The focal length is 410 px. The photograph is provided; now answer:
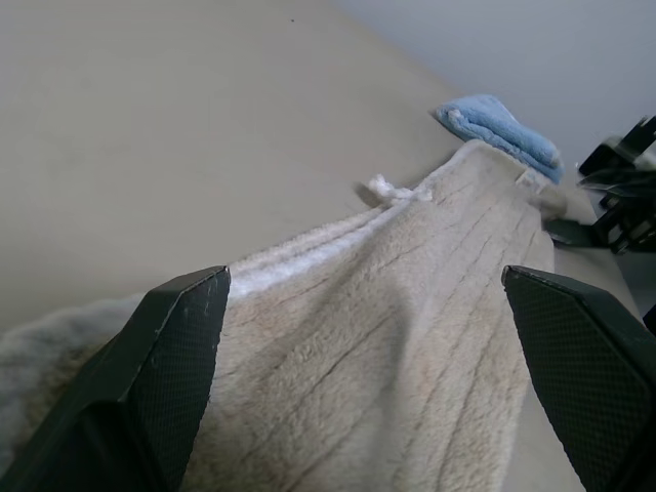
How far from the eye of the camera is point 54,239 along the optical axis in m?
0.121

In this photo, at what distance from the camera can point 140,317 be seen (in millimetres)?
69

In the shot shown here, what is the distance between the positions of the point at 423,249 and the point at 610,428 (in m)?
0.148

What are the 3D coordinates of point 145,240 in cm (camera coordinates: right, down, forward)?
(-6.1, -0.3, 13.6)

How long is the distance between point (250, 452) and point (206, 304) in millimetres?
39

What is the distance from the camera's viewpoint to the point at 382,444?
114mm

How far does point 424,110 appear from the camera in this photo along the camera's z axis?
477mm

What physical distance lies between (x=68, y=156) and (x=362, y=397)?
5.31 inches

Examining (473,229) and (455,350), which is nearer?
(455,350)

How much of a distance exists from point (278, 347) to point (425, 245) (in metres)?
0.117

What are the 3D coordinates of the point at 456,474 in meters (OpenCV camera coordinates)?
(0.039, 0.068, 0.120)

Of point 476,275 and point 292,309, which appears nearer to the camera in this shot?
point 292,309

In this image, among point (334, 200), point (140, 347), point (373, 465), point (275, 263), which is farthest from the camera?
point (334, 200)

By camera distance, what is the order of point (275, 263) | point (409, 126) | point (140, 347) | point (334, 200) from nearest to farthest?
point (140, 347)
point (275, 263)
point (334, 200)
point (409, 126)

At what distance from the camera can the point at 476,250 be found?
0.240 meters

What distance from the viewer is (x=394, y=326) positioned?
0.502 feet

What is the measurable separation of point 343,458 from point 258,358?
3.5 cm

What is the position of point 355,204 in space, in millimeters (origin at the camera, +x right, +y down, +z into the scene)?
(15, -24, 219)

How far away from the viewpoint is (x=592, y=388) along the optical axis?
0.068 metres

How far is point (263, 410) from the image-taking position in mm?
105

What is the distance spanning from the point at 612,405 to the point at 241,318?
9.4cm

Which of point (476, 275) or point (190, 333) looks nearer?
point (190, 333)

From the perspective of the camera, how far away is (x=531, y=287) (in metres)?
0.091
